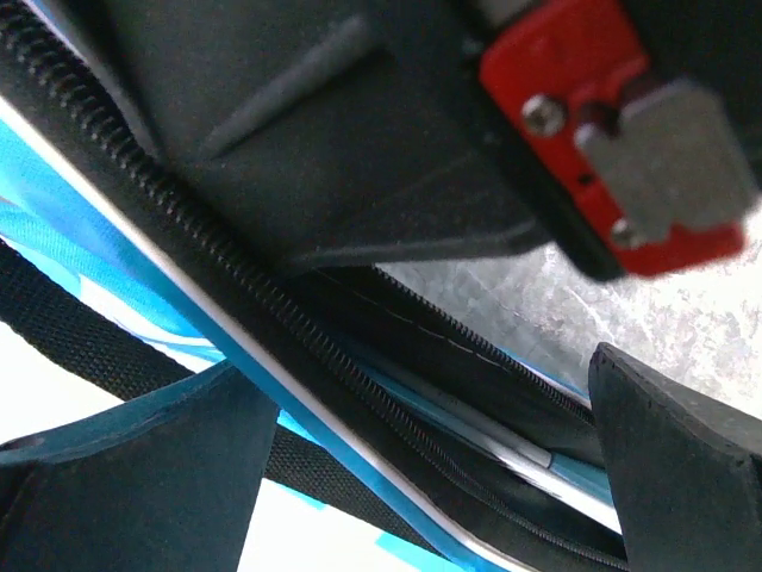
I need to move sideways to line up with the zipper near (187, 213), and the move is 4 centimeters left.
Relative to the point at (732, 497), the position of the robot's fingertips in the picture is higher.
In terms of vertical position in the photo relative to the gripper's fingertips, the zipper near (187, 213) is further up.
